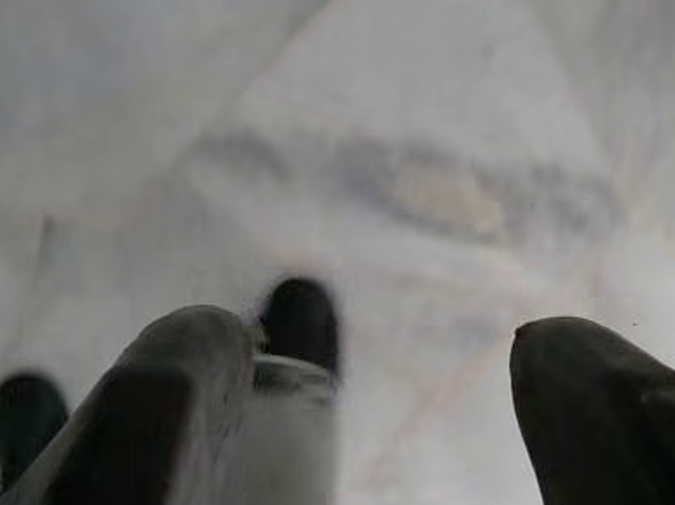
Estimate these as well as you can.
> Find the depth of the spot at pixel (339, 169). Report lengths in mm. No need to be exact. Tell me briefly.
Roughly 641 millimetres.
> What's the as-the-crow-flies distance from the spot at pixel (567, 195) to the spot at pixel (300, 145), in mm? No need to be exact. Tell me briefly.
About 244 millimetres, straight-line.
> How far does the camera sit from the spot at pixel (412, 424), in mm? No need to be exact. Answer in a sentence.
It's roughly 639 millimetres from the lens.
